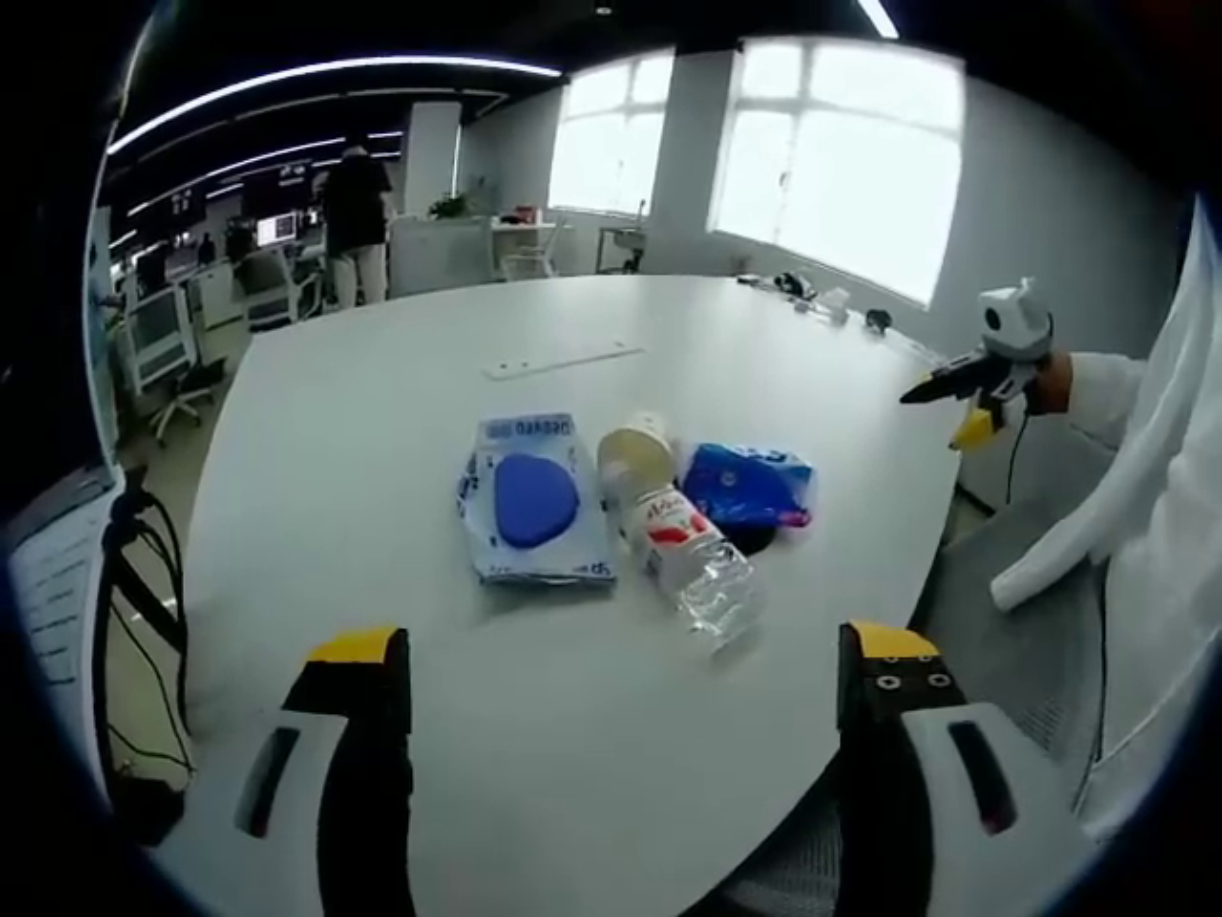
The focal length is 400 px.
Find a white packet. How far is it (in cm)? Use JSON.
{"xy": [535, 501], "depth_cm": 34.5}
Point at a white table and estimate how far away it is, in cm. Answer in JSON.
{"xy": [382, 440], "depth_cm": 40.4}
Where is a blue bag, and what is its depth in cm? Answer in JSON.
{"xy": [749, 486], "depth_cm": 37.7}
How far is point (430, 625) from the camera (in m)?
0.241
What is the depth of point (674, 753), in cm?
19.3
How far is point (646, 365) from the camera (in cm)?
65.8
